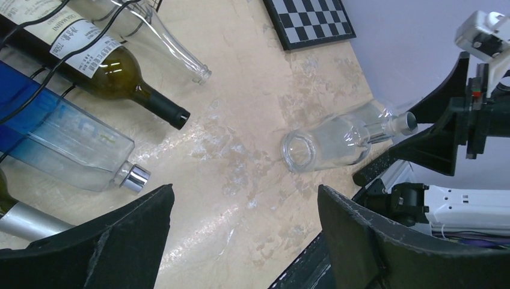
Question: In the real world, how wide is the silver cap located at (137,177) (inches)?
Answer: 0.9 in.

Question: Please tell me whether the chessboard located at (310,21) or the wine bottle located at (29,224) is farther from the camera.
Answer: The chessboard.

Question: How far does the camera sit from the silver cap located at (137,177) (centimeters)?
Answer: 30.5 cm.

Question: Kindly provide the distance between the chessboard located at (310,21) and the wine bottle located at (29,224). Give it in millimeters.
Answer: 666 mm.

